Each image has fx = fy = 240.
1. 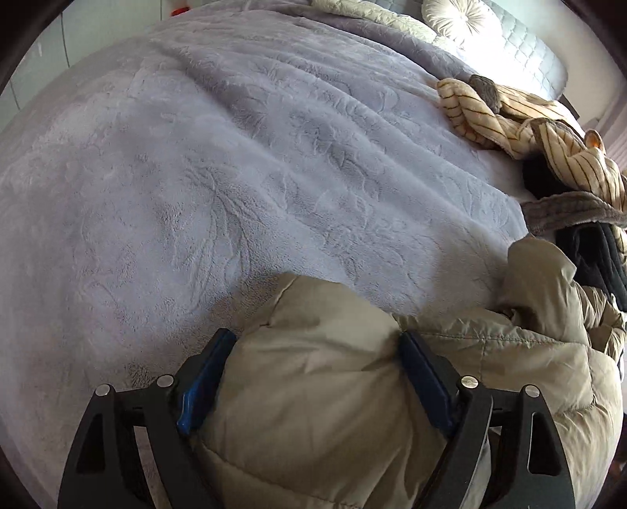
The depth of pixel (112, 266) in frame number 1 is 0.10 m.
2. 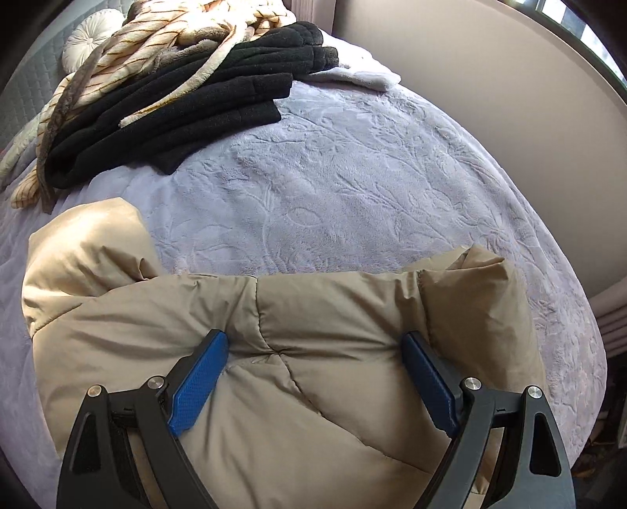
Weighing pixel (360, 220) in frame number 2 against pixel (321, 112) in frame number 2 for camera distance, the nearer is pixel (360, 220) in frame number 2.
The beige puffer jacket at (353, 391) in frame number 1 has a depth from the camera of 0.09 m.
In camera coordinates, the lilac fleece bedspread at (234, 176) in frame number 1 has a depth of 0.14 m.
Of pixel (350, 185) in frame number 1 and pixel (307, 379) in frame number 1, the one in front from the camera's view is pixel (307, 379) in frame number 1.
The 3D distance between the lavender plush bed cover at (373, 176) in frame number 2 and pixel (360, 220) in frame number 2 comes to 0.06 m.
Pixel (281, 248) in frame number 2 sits 0.21 m from the camera.
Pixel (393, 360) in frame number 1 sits 0.10 m from the camera.
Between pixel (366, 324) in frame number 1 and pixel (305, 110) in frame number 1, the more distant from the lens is pixel (305, 110) in frame number 1.
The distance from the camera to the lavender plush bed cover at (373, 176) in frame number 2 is 0.25 m.
